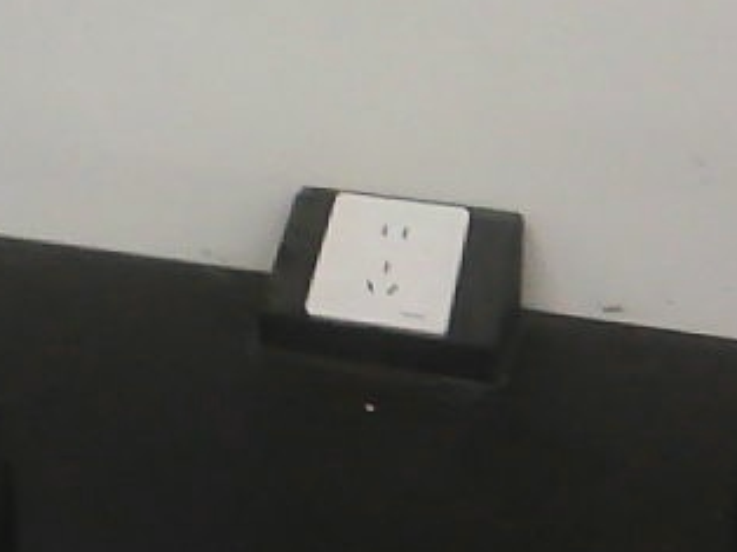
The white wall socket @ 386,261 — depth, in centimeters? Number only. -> 70.7
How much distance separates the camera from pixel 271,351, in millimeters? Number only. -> 707
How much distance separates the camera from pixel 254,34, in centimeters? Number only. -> 71.9
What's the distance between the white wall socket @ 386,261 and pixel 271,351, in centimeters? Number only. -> 8.8
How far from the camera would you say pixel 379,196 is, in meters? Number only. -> 0.740
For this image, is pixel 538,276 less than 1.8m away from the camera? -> Yes
